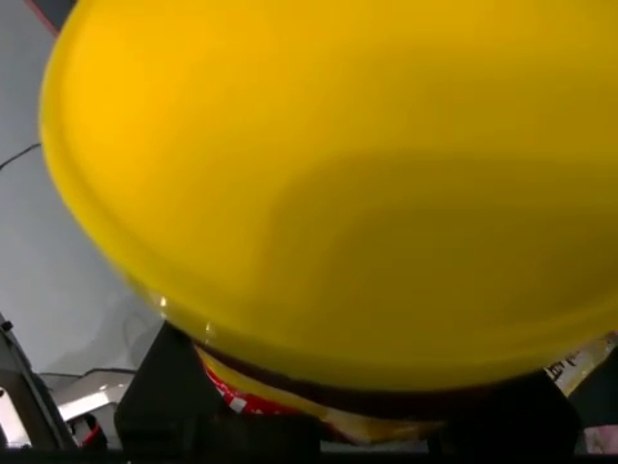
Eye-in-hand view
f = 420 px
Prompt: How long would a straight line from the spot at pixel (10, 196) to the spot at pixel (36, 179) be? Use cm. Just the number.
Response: 9

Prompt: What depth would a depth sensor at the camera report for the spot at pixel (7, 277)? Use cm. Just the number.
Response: 117

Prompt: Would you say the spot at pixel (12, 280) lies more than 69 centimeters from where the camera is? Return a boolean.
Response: true

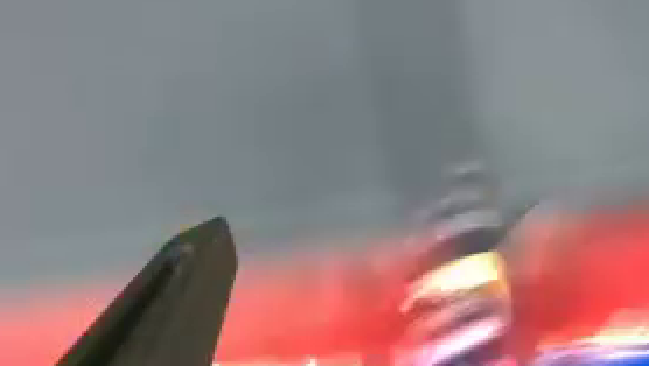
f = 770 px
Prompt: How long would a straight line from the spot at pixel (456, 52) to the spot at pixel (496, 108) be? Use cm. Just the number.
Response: 2

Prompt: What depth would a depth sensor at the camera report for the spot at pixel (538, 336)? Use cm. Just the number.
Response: 20

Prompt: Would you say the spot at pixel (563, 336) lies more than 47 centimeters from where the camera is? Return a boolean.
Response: false

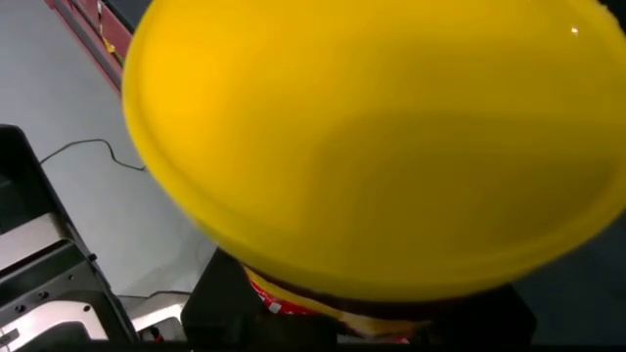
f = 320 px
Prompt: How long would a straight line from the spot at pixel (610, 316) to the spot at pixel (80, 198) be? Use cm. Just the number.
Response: 154

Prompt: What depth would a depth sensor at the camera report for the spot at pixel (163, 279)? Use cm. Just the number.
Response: 115

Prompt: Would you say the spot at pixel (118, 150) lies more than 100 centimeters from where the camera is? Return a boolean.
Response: true

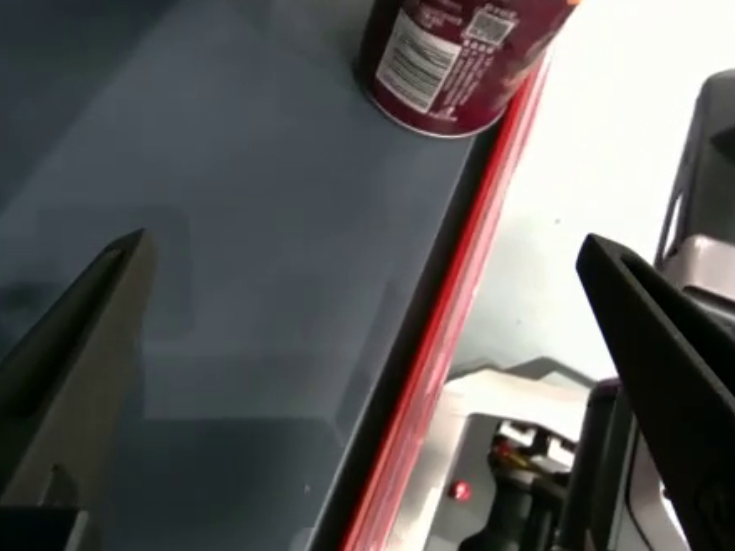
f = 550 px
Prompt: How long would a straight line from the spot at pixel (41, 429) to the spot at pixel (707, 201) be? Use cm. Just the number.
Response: 53

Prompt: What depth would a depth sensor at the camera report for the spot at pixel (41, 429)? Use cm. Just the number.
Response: 7

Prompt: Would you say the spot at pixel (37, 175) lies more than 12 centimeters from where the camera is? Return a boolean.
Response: true

